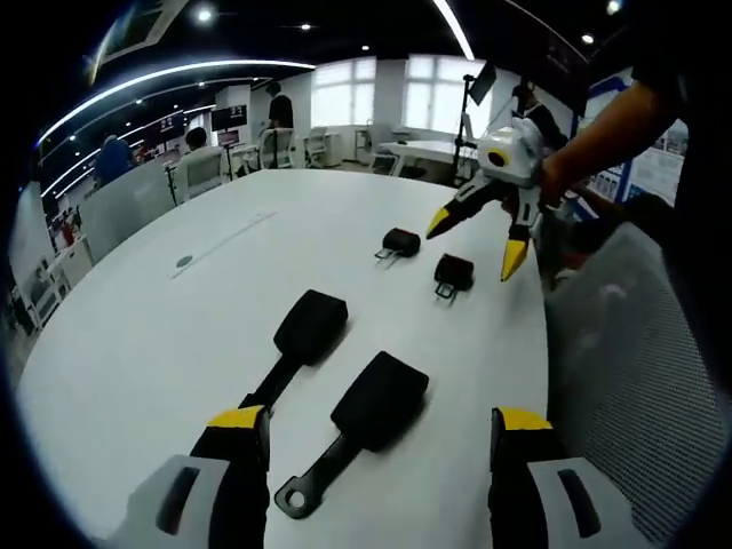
What's the camera's distance to the spot at [398, 86]? 2854 millimetres.
Need the farther of the spot at [273, 289] and the spot at [492, 141] from the camera. The spot at [273, 289].
Is the spot at [261, 225] further back in the scene than the spot at [336, 255]? Yes.
How far away from the viewer does the spot at [321, 493] sit? 129 millimetres.
What depth does the camera see the spot at [357, 153] at? 3605 millimetres.
